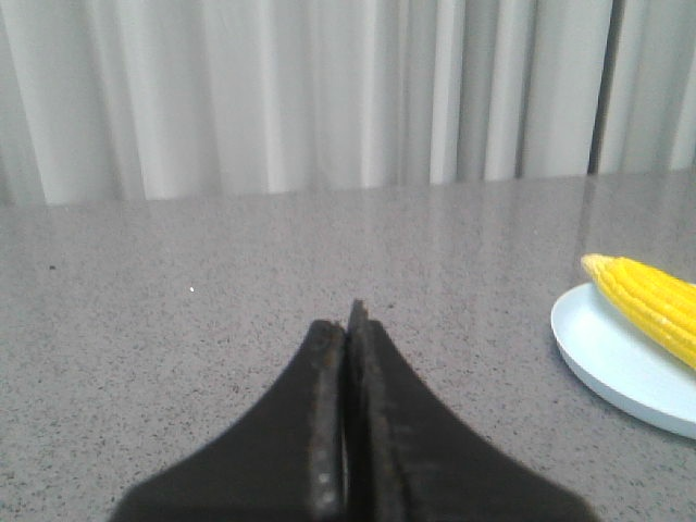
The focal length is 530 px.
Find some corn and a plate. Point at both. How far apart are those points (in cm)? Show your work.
Corn: at (658, 301), depth: about 38.3 cm
Plate: at (622, 364), depth: about 38.1 cm
Offset across the image: about 5.2 cm
Depth offset = 38.3 - 38.1 = 0.2 cm
Distance = sqrt(offset across the image^2 + depth offset^2) = sqrt(5.2^2 + 0.2^2) = 5.2 cm
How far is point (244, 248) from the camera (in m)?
0.59
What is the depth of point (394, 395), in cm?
8.5
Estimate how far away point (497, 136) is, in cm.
78.7
